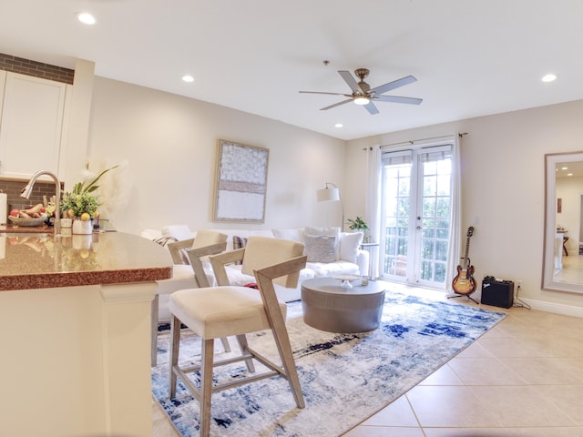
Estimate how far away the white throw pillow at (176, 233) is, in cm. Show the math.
Edges: (162, 232), (194, 233)
Real size ≈ 37.1 cm
Apparent size = √((194 − 162)² + (233 − 232)²) = 32 px
Focal length ≈ 330 px
Depth = focal length × real size / apparent size = 330 × 37.1 / 32 = 382.6 cm
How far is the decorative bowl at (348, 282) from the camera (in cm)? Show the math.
Edges: (332, 277), (360, 278)
Real size ≈ 29.1 cm
Apparent size = √((360 − 332)² + (278 − 277)²) = 28 px
Depth = focal length × real size / apparent size = 330 × 29.1 / 28 = 343.0 cm
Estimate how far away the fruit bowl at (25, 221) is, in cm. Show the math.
Edges: (7, 220), (46, 221)
Real size ≈ 35.4 cm
Apparent size = √((46 − 7)² + (221 − 220)²) = 39 px
Depth = focal length × real size / apparent size = 330 × 35.4 / 39 = 299.5 cm
